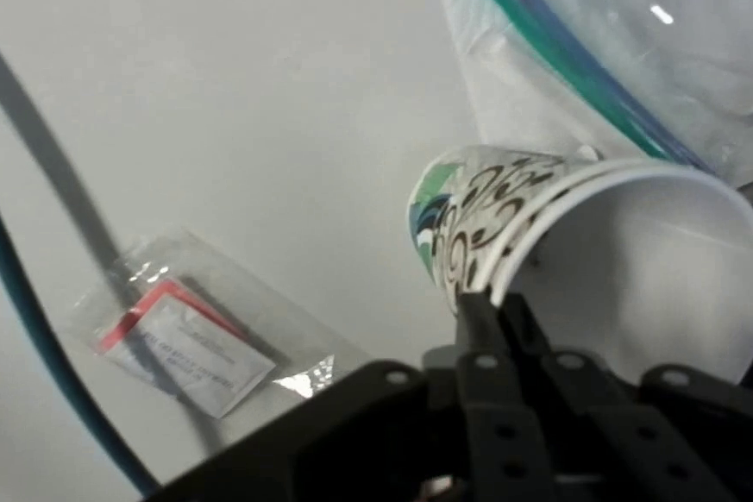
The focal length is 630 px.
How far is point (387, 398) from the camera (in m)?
0.11
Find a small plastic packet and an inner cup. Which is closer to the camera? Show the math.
Small plastic packet: at (180, 316), depth ≈ 28.3 cm
Inner cup: at (640, 271), depth ≈ 20.8 cm
Depths: 20.8 < 28.3
Answer: inner cup
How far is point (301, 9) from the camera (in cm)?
25.0
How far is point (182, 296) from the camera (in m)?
0.28
